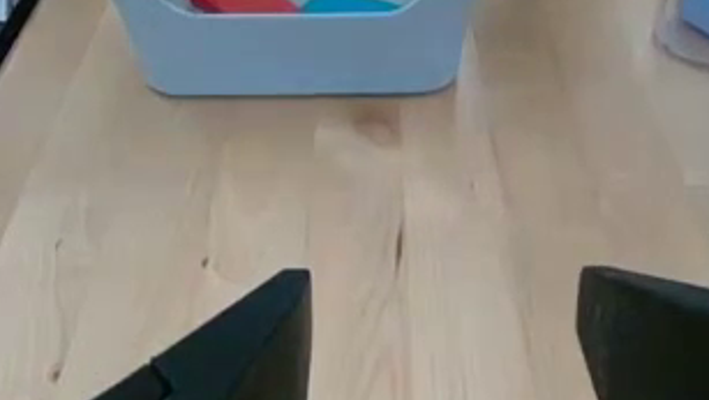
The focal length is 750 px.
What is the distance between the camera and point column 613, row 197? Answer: 14.5 in
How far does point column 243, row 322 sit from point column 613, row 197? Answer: 12.4 in
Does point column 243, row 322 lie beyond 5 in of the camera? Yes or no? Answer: no
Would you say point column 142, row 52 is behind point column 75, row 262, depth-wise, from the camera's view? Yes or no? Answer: yes
